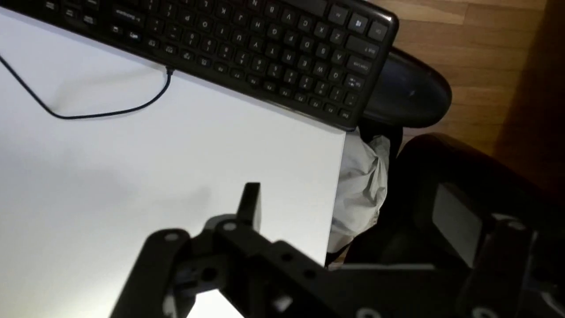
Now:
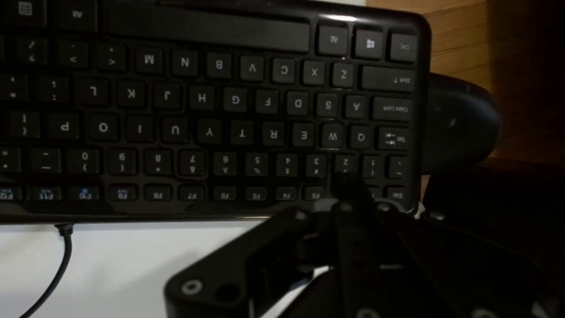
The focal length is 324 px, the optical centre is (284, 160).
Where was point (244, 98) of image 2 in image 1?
[279, 32]
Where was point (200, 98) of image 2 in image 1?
[256, 24]
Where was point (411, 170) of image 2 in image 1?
[359, 105]
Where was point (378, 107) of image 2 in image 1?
[351, 61]
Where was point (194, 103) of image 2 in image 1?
[253, 26]
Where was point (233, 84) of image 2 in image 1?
[275, 22]
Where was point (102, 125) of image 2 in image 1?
[204, 23]
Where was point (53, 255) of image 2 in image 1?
[157, 83]
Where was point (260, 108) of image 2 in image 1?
[286, 40]
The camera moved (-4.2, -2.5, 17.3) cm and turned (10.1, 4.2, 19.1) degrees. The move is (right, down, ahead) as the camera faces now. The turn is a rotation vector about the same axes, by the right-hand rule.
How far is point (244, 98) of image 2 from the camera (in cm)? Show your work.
In image 1: (279, 32)
Lens distortion: small
Without the rotation = (279, 32) rotated by (-10.1, -4.2, -19.1) degrees = (226, 105)
Disparity in x = 226 − 244 = -18 px
Pixels from centre = 226 − 284 = -58 px
Depth = (focal length × move right − pixels from centre × move ahead) ÷ disparity = (324 × (-4.2) − (-58) × 17.3) ÷ (-18) = (-1360.8 − (-1003.4)) ÷ (-18) = -357.4 ÷ (-18) = 19.9 cm
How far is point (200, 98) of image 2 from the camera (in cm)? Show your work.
In image 1: (256, 24)
Lens distortion: small
Without the rotation = (256, 24) rotated by (-10.1, -4.2, -19.1) degrees = (202, 104)
Disparity in y = 104 − 98 = 6 px, too small to triangulate
Estimated depth ≈ 18.6 cm
